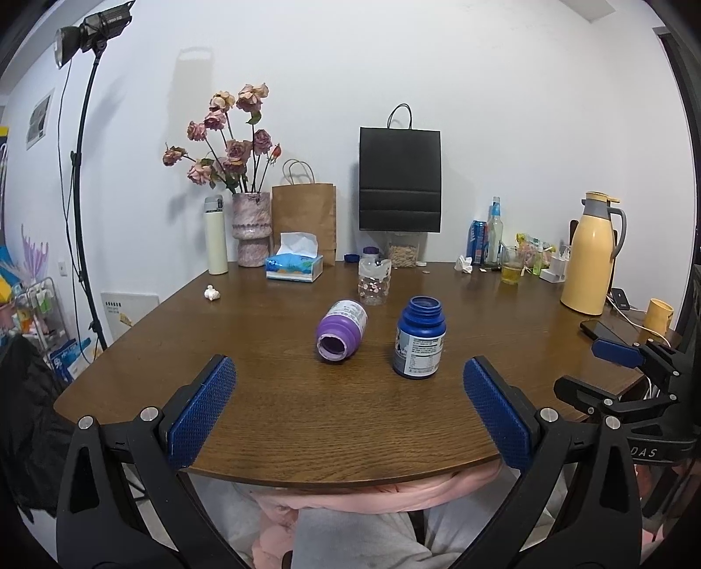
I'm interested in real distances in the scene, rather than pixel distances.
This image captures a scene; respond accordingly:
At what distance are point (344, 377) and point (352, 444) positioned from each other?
11.1 cm

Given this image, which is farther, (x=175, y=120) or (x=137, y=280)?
(x=137, y=280)

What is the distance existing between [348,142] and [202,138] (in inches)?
18.59

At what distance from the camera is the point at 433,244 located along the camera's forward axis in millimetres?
945

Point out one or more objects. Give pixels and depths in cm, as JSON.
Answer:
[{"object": "brown wooden table", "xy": [306, 420], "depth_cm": 25.5}, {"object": "purple plastic bottle", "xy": [341, 331], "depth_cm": 34.5}, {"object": "dark blue plastic bottle", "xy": [419, 337], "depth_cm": 30.7}]

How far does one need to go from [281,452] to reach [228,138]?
926 mm

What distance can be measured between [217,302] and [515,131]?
118.9cm

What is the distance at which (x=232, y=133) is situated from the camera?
77.5 centimetres

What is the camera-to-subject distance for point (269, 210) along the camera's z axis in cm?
81.6

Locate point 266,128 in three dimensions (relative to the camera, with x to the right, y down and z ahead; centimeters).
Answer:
(-27.6, -51.4, 78.1)

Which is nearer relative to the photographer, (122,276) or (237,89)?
(237,89)

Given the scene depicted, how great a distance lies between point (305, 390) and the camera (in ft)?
0.996

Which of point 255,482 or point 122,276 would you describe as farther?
point 122,276

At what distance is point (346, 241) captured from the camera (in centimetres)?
92.6

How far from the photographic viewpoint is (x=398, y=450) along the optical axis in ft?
0.712

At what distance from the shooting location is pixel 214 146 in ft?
2.531

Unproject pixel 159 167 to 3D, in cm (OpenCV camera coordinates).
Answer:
(-71.9, -43.0, 78.1)

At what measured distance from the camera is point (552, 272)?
741 millimetres
